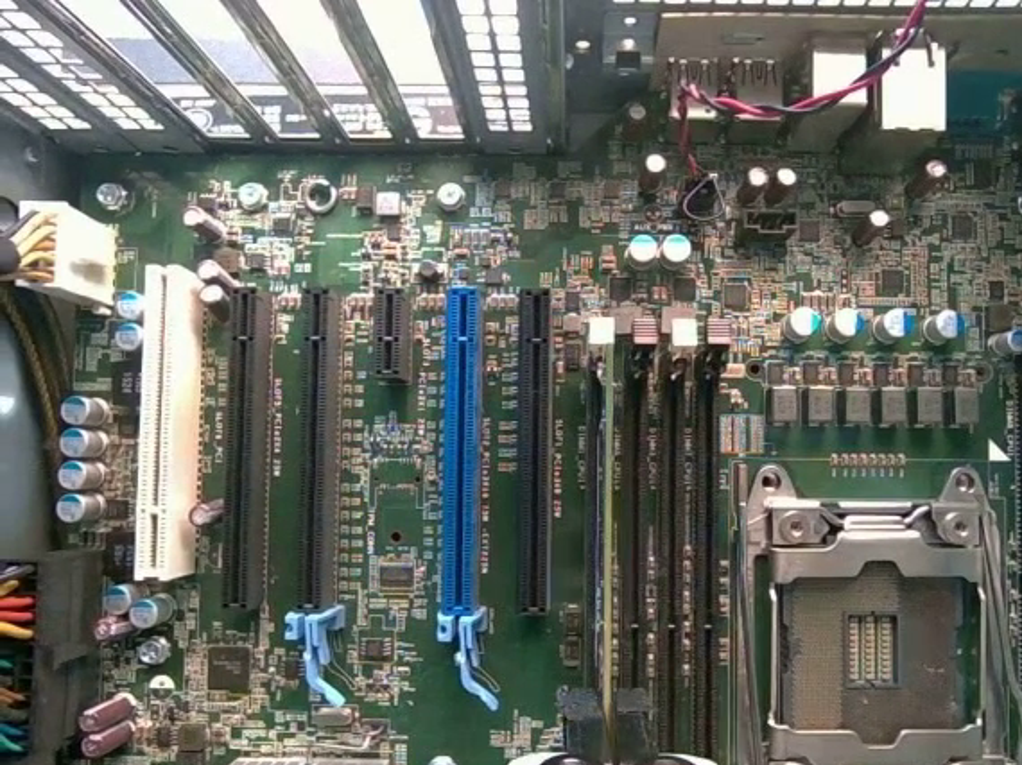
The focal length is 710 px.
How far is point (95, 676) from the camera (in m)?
0.198
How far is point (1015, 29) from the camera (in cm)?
17.9
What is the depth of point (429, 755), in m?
0.201
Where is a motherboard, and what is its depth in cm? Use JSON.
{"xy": [472, 439], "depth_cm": 19.7}
